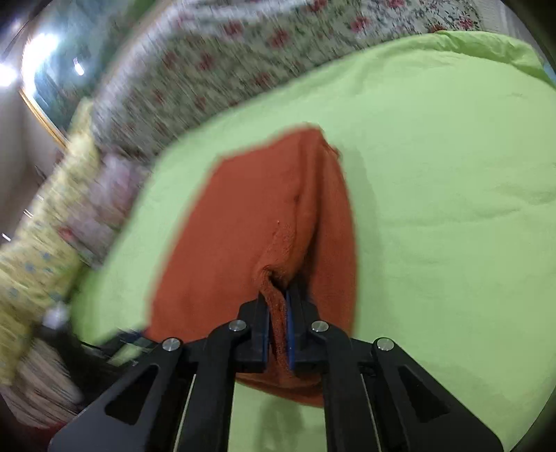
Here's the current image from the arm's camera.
depth at the green sheet at (434,174) (meters): 0.150
d_depth(the surface at (121,220), the surface at (428,187)) (meters): 0.429
the surface at (434,336) vs the floral quilt at (215,59) closest: surface at (434,336)
the surface at (341,228) camera range (meters): 0.153
the surface at (416,214) camera range (meters): 0.145
